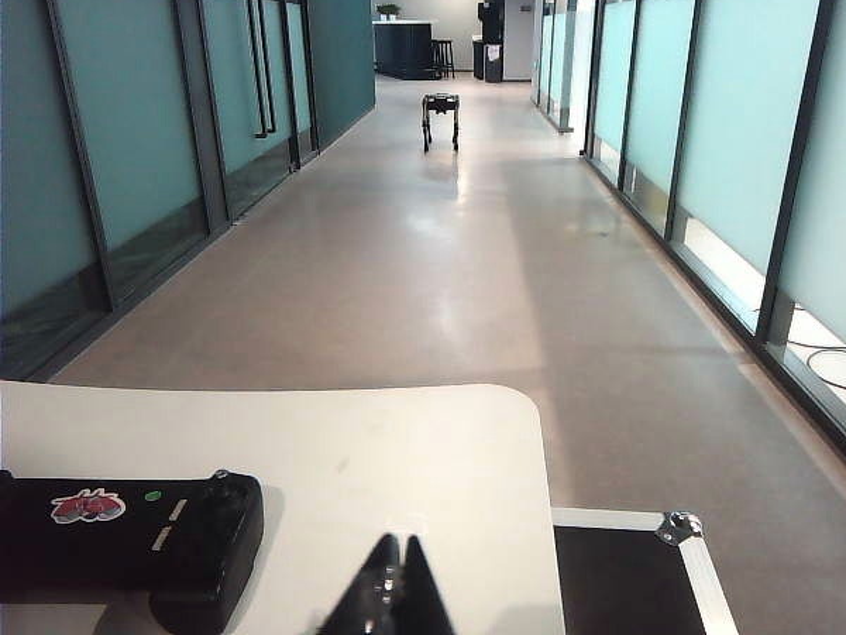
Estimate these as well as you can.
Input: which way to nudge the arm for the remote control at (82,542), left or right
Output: Easy: left.
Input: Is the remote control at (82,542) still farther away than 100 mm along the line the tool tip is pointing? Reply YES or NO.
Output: YES
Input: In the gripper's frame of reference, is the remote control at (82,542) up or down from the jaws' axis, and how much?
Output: It's 245 mm down in the gripper's frame.
